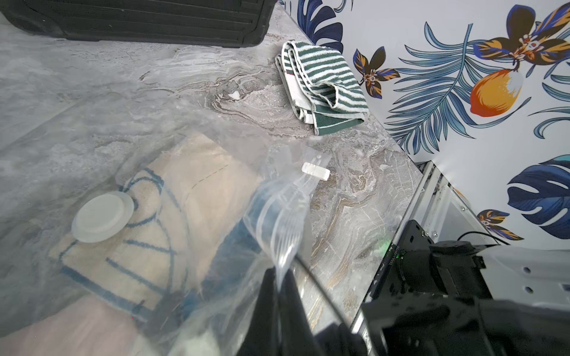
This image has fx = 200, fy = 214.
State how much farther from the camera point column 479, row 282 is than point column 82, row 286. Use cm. approx. 5.1 centimetres
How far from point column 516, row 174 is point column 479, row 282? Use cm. approx. 34.3 centimetres
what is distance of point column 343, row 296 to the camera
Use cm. approx. 31.4 centimetres
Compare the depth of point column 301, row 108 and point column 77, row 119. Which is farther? point column 301, row 108
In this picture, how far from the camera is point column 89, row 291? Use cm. approx. 20.8 centimetres
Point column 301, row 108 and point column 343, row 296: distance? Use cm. approx. 31.9 centimetres
